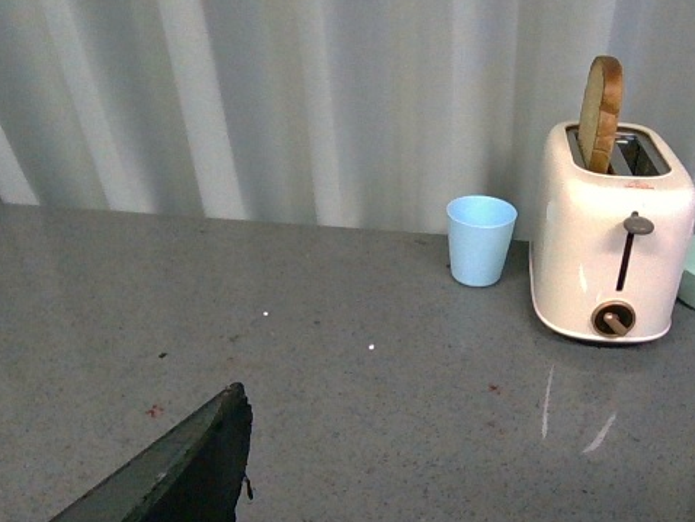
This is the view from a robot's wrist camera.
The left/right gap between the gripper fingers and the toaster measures 0.144 m right.
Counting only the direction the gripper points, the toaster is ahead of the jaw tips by 0.374 m.
